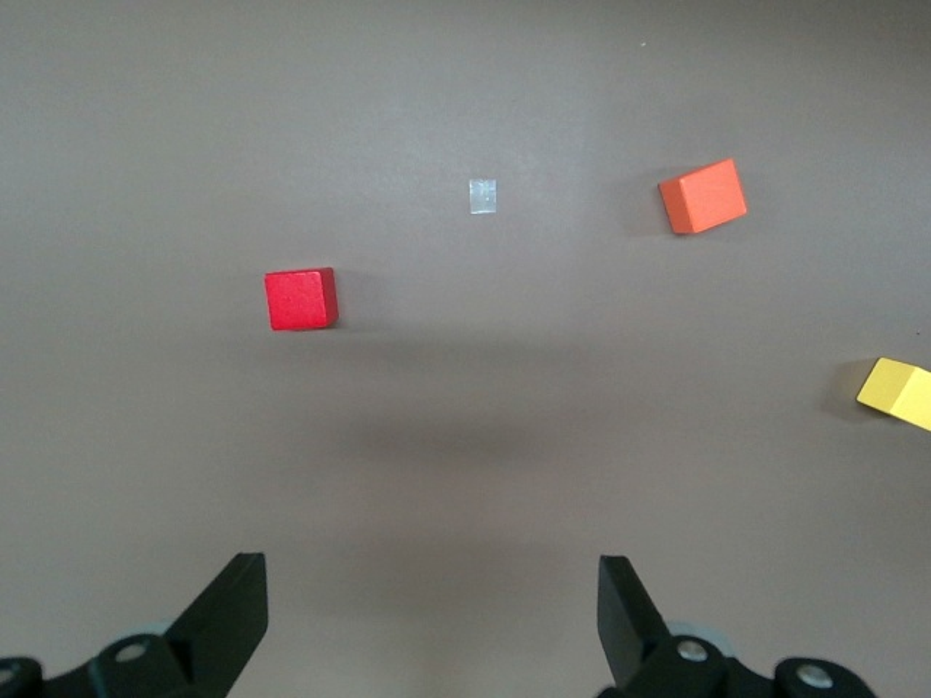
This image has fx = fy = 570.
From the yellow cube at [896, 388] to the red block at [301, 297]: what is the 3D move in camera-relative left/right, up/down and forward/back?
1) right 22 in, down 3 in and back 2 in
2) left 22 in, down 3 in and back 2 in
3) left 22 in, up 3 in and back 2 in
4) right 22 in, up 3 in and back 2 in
3
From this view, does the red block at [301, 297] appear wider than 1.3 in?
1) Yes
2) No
1
